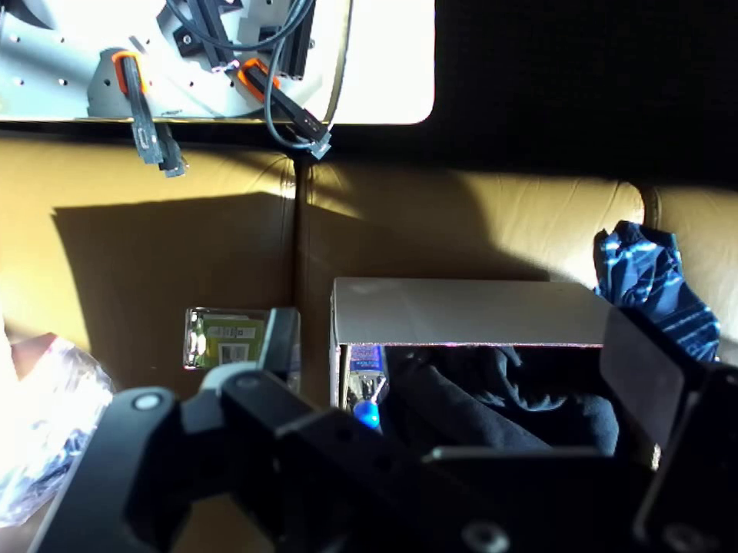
Which sits closer to the camera, the spot at column 70, row 190 or the spot at column 322, row 101, in this frame?
Answer: spot at column 322, row 101
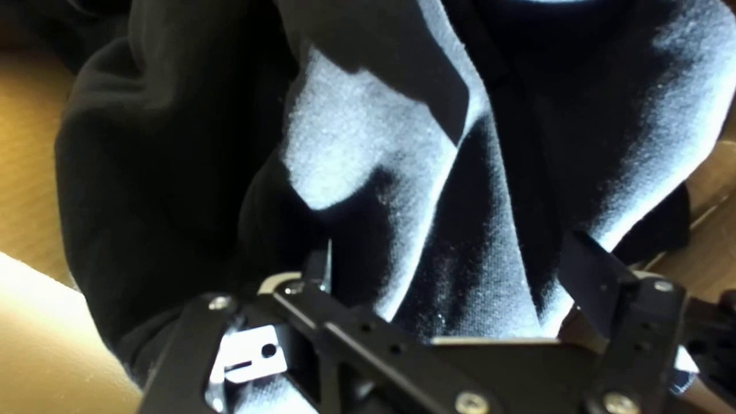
Which sits closer to the camera, the spot at column 370, row 386 or the spot at column 499, row 149, in this frame?
Answer: spot at column 370, row 386
